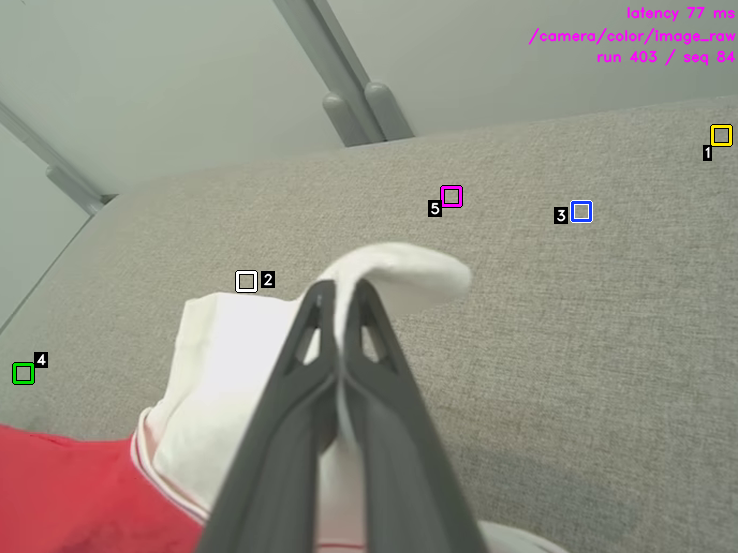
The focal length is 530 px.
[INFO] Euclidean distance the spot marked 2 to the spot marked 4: 9.8 inches.
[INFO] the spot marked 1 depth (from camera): 10.3 inches.
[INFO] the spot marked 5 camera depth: 12.3 inches.
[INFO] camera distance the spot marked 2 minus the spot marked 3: 3.5 inches.
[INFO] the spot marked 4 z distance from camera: 17.3 inches.
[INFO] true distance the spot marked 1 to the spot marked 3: 2.9 inches.
